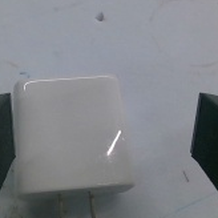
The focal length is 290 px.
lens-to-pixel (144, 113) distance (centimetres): 15.3
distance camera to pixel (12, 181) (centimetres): 13.0
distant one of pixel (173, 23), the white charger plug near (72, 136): pixel (173, 23)
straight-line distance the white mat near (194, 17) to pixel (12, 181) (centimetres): 14.2
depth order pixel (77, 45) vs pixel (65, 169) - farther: pixel (77, 45)
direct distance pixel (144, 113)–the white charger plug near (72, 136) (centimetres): 5.2
